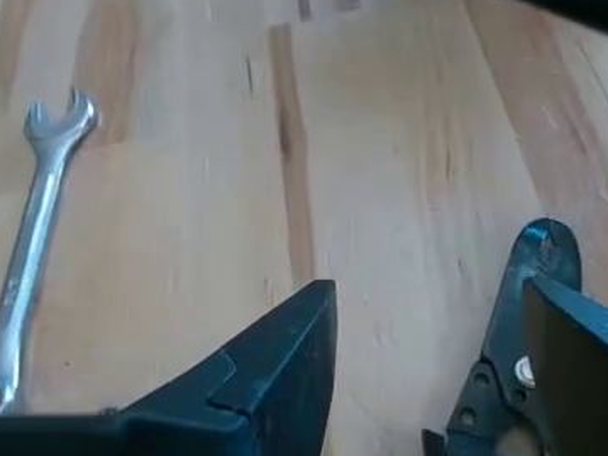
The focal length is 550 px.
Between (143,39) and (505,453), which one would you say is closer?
(505,453)

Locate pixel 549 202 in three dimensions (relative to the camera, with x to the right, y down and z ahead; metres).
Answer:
(0.084, -0.009, 0.178)

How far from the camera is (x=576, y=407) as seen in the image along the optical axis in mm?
80

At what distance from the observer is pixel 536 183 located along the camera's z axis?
182 millimetres

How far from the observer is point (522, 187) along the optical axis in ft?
0.600

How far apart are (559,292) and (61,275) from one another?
176 millimetres

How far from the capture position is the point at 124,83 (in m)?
0.249

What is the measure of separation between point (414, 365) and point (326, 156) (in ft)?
0.277

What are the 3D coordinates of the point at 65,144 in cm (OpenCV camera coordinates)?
(-9.5, -3.4, 23.6)

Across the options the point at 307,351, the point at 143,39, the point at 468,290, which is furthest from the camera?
the point at 143,39

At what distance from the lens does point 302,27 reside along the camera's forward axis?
242mm

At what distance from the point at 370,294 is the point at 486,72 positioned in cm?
10.2

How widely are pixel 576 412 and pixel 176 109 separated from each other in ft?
0.648

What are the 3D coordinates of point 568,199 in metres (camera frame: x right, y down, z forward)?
(0.090, -0.010, 0.177)

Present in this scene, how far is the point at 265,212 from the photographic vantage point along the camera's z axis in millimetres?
202

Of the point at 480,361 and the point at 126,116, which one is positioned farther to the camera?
the point at 126,116

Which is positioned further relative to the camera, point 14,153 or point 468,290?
point 14,153

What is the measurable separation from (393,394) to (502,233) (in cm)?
6.4

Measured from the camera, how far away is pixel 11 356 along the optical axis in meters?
0.195

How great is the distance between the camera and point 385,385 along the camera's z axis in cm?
16.4

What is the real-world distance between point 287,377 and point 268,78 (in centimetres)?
18.1

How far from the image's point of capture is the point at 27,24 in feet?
0.927

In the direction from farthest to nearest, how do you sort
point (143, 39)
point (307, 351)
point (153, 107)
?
point (143, 39) > point (153, 107) > point (307, 351)
